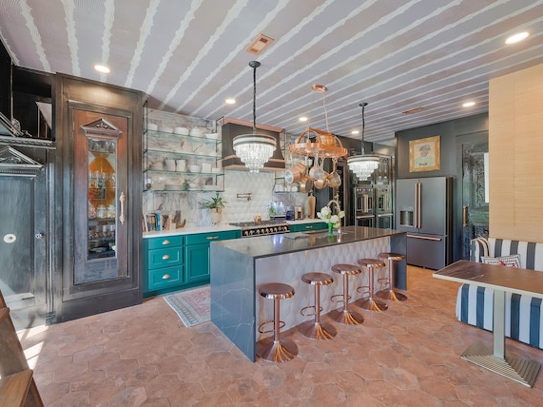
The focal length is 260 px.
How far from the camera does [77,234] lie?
3005 millimetres

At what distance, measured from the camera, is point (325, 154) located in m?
3.32

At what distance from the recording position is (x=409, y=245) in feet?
18.0

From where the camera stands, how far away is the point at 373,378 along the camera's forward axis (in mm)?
2091

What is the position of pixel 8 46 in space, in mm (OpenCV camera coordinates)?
(-2445, -1458, 2340)

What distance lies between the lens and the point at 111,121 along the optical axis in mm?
3236

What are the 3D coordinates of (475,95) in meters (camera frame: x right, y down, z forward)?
(2.85, -1.52, 3.83)

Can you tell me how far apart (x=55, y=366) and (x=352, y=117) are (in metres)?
5.08

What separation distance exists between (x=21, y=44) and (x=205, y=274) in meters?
3.37

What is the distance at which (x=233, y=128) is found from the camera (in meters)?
4.73

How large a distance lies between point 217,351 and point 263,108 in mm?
3396

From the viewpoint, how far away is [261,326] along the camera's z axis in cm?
262

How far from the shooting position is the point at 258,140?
2.62 meters

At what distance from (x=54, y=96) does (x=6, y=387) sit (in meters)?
3.02

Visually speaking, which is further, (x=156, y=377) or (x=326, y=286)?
(x=326, y=286)

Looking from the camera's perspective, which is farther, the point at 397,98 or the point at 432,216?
the point at 432,216

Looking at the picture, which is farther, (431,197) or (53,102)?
(431,197)

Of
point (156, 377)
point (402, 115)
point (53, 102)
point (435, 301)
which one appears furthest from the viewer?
point (402, 115)

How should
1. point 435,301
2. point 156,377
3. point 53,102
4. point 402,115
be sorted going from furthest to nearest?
point 402,115 → point 435,301 → point 53,102 → point 156,377

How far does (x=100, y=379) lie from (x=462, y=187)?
5.97m

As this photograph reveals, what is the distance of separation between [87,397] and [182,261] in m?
2.10

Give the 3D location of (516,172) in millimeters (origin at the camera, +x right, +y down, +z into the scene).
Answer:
(2881, -363, 3234)

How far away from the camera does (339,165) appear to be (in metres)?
6.09
